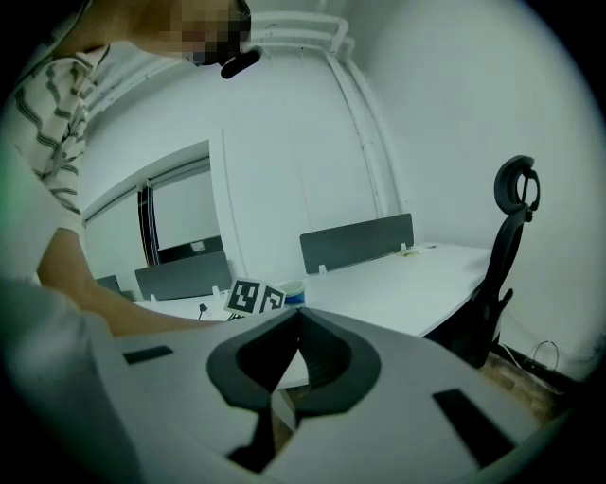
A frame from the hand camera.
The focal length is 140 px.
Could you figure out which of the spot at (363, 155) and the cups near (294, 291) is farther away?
Looks like the spot at (363, 155).
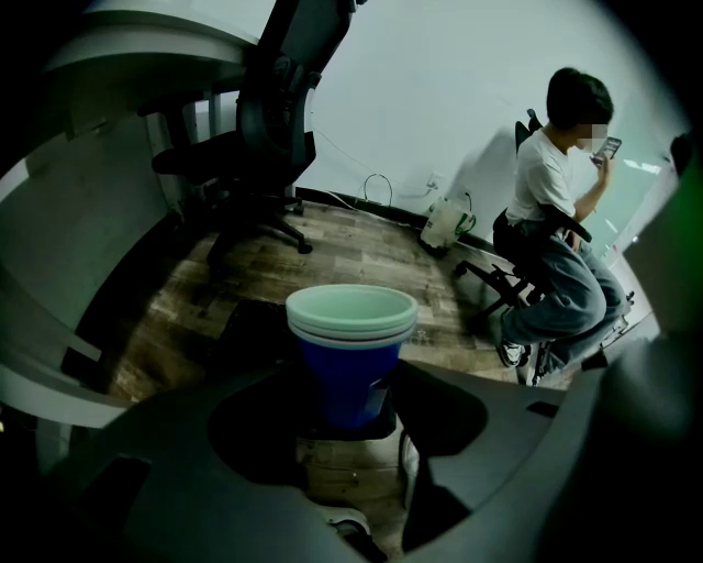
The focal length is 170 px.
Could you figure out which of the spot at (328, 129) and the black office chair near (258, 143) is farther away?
Looks like the spot at (328, 129).
